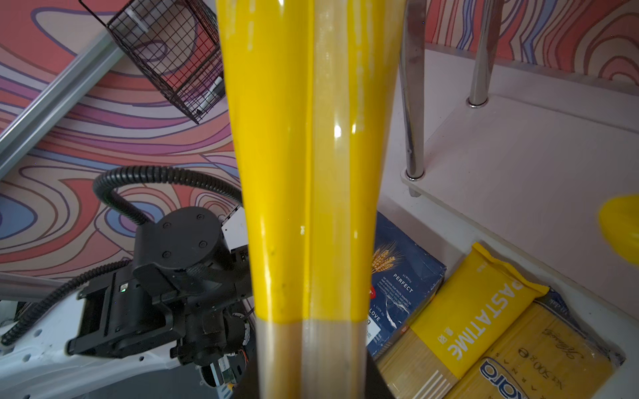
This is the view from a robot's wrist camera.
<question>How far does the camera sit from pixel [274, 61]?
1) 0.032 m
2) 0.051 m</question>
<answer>2</answer>
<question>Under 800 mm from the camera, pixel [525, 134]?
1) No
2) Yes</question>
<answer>2</answer>
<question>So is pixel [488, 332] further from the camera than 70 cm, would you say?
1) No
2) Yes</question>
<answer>1</answer>
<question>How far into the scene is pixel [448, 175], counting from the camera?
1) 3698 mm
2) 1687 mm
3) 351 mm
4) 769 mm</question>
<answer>3</answer>
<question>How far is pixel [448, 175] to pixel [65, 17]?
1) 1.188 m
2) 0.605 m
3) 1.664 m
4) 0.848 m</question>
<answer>2</answer>
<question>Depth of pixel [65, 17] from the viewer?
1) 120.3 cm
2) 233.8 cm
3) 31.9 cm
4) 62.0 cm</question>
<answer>3</answer>
